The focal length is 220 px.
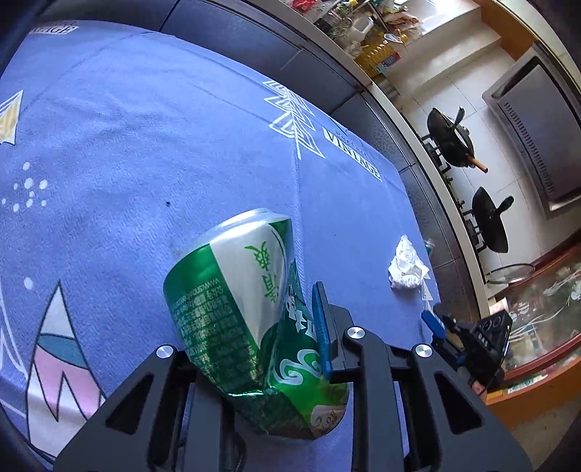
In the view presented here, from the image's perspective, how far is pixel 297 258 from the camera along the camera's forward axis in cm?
17.1

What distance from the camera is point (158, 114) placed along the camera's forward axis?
0.13 metres

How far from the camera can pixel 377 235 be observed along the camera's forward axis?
293 mm

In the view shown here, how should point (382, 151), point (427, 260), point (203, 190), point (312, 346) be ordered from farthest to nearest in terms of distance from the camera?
point (382, 151)
point (427, 260)
point (203, 190)
point (312, 346)

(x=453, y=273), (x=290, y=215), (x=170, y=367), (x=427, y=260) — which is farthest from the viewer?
(x=453, y=273)

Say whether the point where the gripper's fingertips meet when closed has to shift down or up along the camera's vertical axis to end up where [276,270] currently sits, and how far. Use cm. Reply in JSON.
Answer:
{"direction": "up", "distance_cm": 2.4}

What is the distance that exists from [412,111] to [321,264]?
1.35m

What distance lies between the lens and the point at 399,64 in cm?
91.7

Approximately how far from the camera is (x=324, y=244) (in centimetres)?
20.3

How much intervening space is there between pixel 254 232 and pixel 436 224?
792 mm

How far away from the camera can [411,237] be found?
40.9 cm

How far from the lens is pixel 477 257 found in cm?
64.3

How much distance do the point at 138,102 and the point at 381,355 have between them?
8.71 inches

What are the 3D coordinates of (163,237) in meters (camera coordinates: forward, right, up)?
(0.110, -0.071, 0.001)

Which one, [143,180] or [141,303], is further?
[143,180]

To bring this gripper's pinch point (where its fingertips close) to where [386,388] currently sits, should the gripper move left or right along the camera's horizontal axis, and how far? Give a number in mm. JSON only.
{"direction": "right", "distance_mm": 29}

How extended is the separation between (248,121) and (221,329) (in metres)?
0.20

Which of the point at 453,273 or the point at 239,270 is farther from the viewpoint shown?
the point at 453,273

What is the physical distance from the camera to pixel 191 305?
64 mm

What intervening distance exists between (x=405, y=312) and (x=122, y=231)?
12.92 inches

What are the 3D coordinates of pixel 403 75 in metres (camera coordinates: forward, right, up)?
(0.932, 0.649, 0.954)

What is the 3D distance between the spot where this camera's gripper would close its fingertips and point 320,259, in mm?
68

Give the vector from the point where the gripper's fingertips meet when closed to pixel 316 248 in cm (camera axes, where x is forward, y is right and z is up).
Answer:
(6.2, 2.1, 2.6)

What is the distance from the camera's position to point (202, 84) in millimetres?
179

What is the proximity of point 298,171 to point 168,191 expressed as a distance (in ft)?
0.45

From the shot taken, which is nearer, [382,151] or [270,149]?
[270,149]

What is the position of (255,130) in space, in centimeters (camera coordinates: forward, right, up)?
(20.3, -3.7, 10.8)
